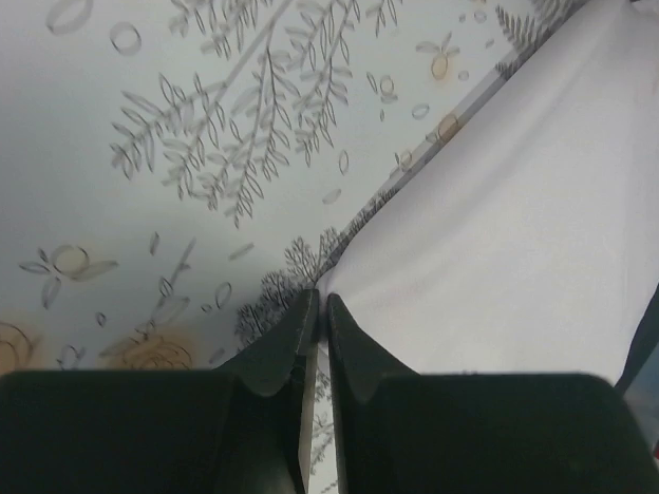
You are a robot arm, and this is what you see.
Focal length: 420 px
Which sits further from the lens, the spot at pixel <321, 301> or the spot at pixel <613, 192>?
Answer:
the spot at pixel <613, 192>
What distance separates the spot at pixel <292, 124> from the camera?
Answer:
126 mm
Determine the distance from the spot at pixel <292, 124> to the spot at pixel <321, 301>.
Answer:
64 mm
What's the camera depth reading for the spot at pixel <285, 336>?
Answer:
100 mm
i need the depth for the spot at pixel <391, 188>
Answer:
159 mm
